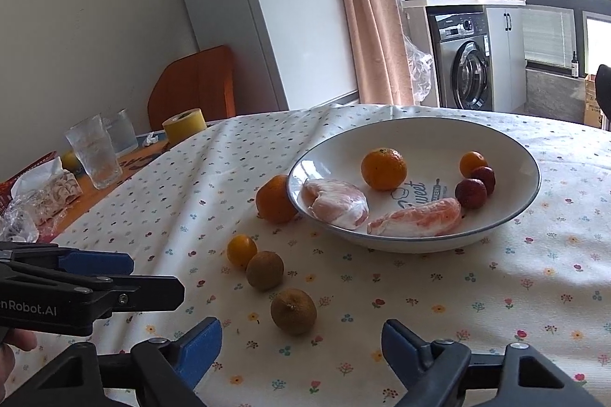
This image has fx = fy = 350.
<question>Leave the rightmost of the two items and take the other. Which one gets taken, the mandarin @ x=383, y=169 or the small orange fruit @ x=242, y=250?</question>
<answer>the small orange fruit</answer>
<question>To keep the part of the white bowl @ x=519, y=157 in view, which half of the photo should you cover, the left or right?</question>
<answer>left</answer>
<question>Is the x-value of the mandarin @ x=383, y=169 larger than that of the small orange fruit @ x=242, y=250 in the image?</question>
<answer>yes</answer>
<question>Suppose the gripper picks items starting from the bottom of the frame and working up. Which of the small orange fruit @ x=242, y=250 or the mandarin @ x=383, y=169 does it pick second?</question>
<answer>the mandarin</answer>
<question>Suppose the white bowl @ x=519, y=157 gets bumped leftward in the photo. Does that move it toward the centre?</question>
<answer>yes</answer>
